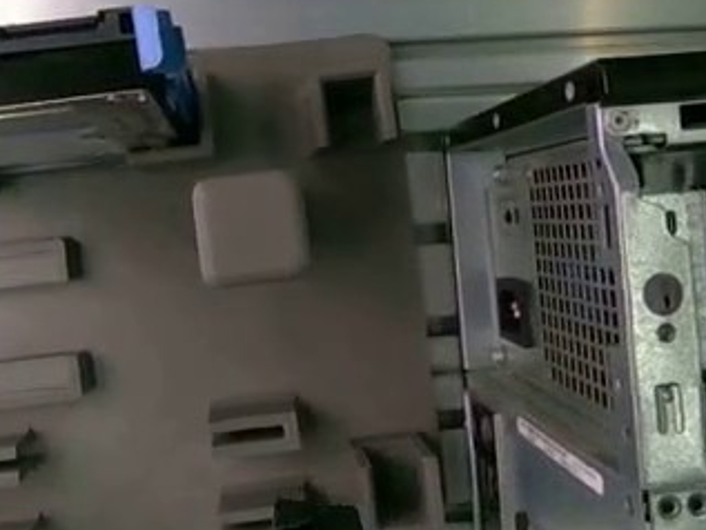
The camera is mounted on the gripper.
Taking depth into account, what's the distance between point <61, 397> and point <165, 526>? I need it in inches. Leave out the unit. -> 2.8
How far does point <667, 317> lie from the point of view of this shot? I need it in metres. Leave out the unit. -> 0.215
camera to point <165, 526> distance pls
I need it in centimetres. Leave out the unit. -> 36.8
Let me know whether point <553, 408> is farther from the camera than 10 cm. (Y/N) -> Y
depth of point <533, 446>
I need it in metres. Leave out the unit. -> 0.295
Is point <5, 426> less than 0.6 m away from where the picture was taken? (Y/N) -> Y
